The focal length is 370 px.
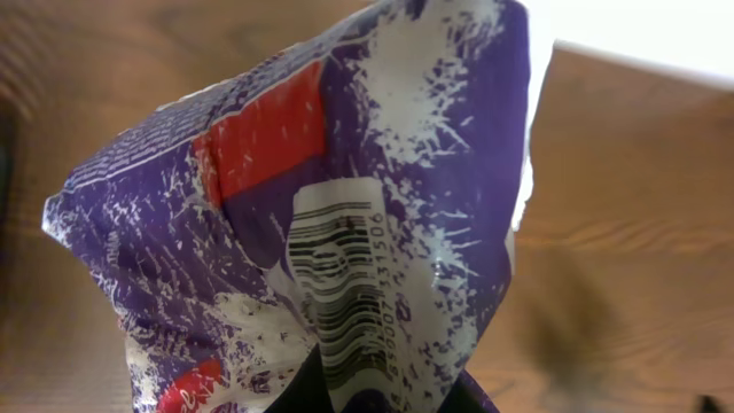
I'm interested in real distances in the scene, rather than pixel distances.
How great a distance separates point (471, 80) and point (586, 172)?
2.131 feet

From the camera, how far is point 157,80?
0.423 m

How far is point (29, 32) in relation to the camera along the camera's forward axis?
391 mm

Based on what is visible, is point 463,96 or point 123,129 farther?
point 123,129

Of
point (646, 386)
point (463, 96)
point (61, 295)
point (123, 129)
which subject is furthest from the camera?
point (646, 386)

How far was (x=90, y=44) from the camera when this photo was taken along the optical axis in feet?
1.336

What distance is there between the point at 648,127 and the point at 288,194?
32.21 inches

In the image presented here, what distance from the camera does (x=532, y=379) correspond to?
1.691ft

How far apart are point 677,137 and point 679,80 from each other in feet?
0.410

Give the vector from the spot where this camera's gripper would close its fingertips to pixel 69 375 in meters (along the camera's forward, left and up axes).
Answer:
(0.259, 0.288, -0.128)

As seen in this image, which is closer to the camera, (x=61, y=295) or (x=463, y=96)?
(x=463, y=96)

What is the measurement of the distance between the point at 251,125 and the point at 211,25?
459 mm

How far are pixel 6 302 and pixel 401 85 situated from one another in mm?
464

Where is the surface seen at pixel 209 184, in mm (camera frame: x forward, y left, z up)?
(89, 39, 6)

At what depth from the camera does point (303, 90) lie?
7.0 cm

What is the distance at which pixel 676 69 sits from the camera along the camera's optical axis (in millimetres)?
706

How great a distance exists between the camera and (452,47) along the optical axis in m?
0.060

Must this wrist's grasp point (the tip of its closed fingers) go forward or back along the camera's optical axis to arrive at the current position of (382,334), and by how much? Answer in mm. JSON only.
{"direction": "back", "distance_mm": 29}

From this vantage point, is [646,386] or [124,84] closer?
[124,84]

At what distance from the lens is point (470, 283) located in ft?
0.202

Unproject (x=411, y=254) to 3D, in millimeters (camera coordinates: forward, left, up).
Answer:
(62, -7, -8)

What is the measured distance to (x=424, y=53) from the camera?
61 mm

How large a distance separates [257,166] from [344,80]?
0.027 meters

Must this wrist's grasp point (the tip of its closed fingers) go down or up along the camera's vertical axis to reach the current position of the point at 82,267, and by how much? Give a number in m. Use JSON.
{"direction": "down", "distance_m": 0.028}

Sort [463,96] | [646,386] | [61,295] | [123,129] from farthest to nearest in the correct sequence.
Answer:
[646,386], [123,129], [61,295], [463,96]

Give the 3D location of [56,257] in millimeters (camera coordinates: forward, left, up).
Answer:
(366, 312, -50)

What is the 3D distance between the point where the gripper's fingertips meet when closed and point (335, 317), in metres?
0.031
